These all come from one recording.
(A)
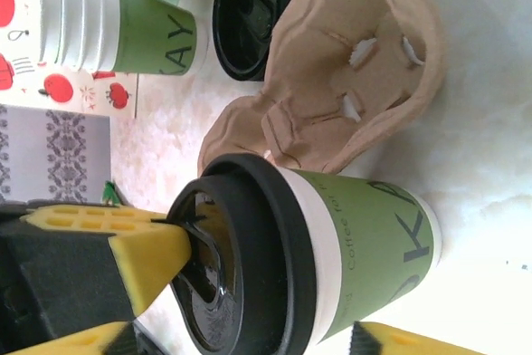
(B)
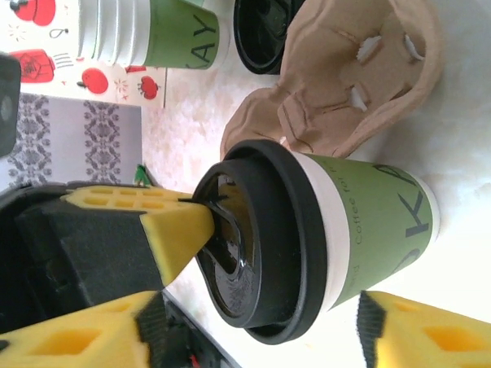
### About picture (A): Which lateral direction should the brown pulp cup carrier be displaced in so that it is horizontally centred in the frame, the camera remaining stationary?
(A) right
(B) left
(B) left

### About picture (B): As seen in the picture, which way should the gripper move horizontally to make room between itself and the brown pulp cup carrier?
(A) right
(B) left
(B) left

